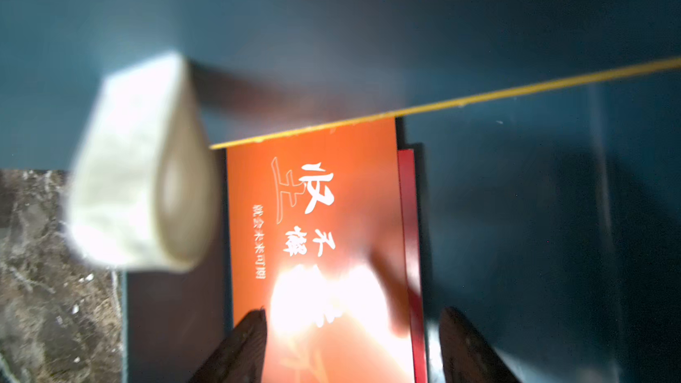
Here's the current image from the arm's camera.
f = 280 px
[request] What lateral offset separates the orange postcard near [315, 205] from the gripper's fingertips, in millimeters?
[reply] My estimate is 18 mm to the left.
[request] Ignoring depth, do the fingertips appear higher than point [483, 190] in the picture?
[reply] No.
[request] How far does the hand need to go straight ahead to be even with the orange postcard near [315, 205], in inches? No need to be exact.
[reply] It's 2 in.
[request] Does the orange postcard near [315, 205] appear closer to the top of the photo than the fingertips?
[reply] Yes.
